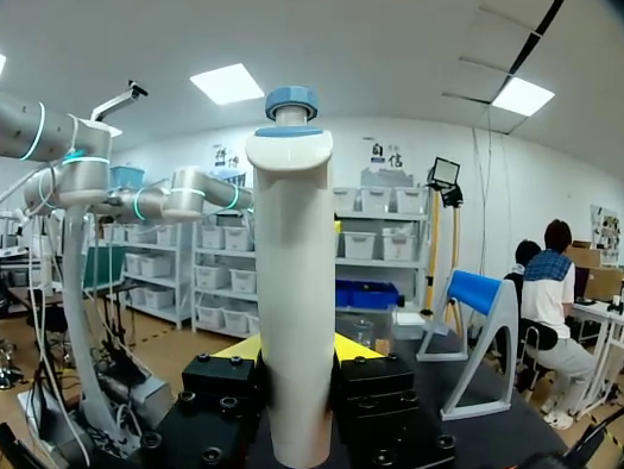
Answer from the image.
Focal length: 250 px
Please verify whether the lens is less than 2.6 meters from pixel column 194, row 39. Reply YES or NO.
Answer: YES.
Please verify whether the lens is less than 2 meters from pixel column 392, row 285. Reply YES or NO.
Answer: NO.
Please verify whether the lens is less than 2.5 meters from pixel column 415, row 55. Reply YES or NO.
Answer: YES.
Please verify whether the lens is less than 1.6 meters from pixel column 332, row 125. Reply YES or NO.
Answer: NO.
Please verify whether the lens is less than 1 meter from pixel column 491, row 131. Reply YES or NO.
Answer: NO.
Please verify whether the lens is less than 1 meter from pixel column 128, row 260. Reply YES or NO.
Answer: NO.
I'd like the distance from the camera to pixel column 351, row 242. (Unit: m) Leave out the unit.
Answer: 2.20
